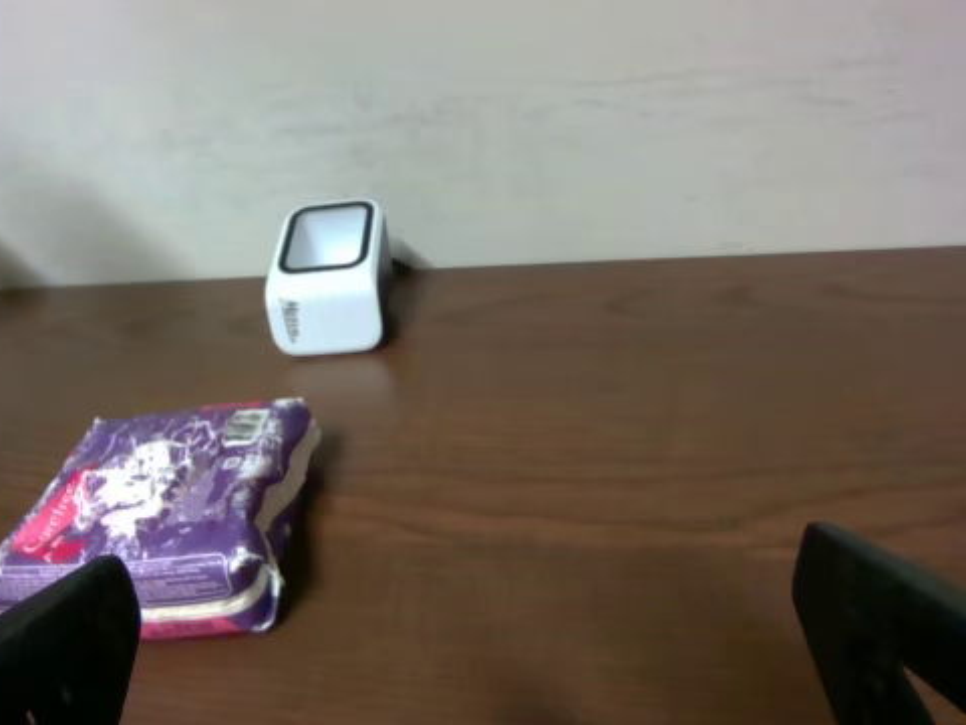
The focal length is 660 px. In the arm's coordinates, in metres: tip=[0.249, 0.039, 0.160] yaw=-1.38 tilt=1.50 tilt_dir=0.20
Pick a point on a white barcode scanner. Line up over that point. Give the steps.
White barcode scanner: at (329, 270)
Spot straight below the gripper: below the image
Error right in the image ~ -0.104 m
Error up in the image ~ 0.400 m
Image right, in the arm's axes = (cos(yaw), sin(yaw)) = (cos(-1.38), sin(-1.38)) = (0.190, -0.982)
Image up, in the arm's axes = (-sin(yaw), cos(yaw)) = (0.982, 0.190)
Move = error right * image right + error up * image up = -0.104 * (0.190, -0.982) + 0.400 * (0.982, 0.190) = (0.373, 0.178) m
New position = tip + move = (0.249, 0.039) + (0.373, 0.178) = (0.622, 0.217) m
Distance to move = sqrt(0.373**2 + 0.178**2) = 0.413 m
Lined up before the move (within 0.02 m)? 0.413 >= 0.02, so no
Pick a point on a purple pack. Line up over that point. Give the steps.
Purple pack: at (174, 492)
Spot straight below the gripper: below the image
Error right in the image ~ -0.140 m
Error up in the image ~ 0.167 m
Image right, in the arm's axes = (cos(yaw), sin(yaw)) = (cos(-1.38), sin(-1.38)) = (0.190, -0.982)
Image up, in the arm's axes = (-sin(yaw), cos(yaw)) = (0.982, 0.190)
Move = error right * image right + error up * image up = -0.140 * (0.190, -0.982) + 0.167 * (0.982, 0.190) = (0.137, 0.169) m
New position = tip + move = (0.249, 0.039) + (0.137, 0.169) = (0.386, 0.208) m
Distance to move = sqrt(0.137**2 + 0.169**2) = 0.218 m
Lined up before the move (within 0.02 m)? 0.218 >= 0.02, so no
